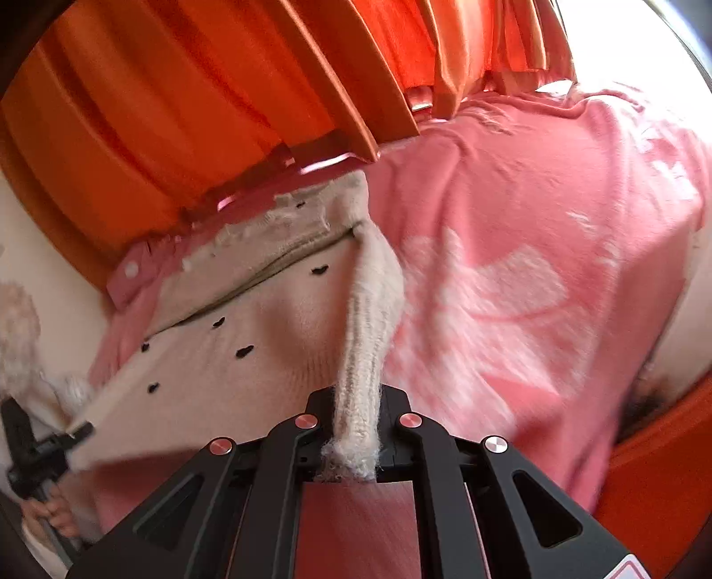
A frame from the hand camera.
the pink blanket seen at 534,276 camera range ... 252 millimeters
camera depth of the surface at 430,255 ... 318 millimeters
